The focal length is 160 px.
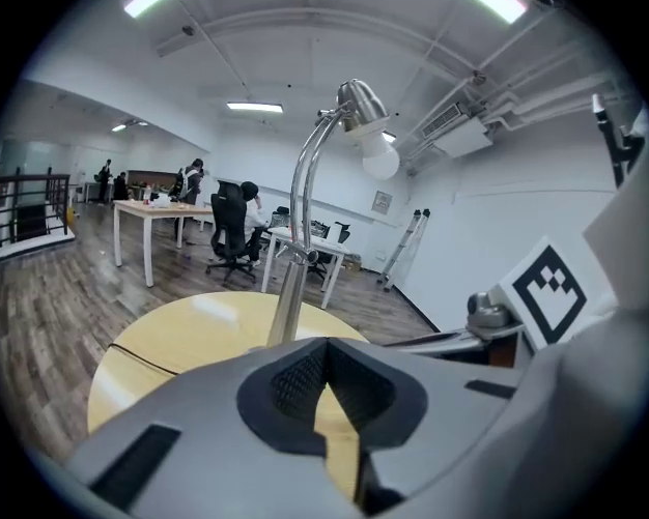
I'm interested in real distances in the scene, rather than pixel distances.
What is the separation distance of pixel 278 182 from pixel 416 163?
3588mm

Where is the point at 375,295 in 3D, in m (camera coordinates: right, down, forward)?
(0.935, 0.664, 2.742)

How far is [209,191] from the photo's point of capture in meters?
3.930

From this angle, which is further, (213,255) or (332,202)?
(332,202)

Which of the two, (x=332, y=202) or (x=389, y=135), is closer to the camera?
(x=389, y=135)

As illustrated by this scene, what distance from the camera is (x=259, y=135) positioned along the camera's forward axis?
11.619ft

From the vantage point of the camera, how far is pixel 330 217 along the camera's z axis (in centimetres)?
407.3

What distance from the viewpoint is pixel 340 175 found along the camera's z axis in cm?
378.7

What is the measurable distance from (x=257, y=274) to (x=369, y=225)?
3112 millimetres

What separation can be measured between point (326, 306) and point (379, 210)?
3130 millimetres

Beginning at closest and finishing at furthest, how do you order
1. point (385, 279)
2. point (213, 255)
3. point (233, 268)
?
point (233, 268) → point (213, 255) → point (385, 279)

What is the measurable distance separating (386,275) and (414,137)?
9.887ft

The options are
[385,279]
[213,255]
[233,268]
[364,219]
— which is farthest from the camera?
[364,219]

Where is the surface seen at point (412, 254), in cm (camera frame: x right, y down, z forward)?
(187.2, -11.1, 309.9)

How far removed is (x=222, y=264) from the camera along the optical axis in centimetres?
183.3

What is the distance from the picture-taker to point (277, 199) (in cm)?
397.9

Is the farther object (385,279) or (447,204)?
(385,279)

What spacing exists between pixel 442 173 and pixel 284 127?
4008 millimetres

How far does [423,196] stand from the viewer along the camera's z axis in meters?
3.140

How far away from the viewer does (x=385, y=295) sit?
113.55 inches

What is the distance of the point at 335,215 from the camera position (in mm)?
4062

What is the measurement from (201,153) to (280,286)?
478.9 cm

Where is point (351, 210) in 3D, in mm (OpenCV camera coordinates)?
(723, -1286, 3989)
